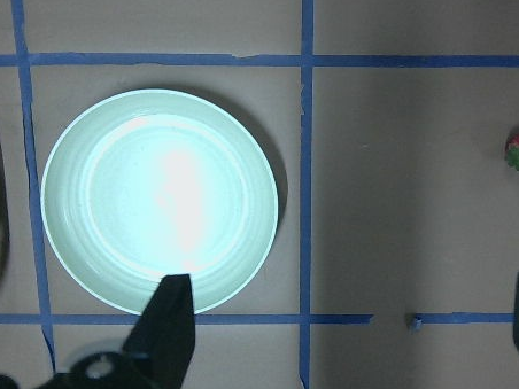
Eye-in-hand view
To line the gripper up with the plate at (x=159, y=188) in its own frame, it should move 0.153 meters left and 0.050 meters down.
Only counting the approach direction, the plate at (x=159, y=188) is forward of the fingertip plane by 0.298 meters.
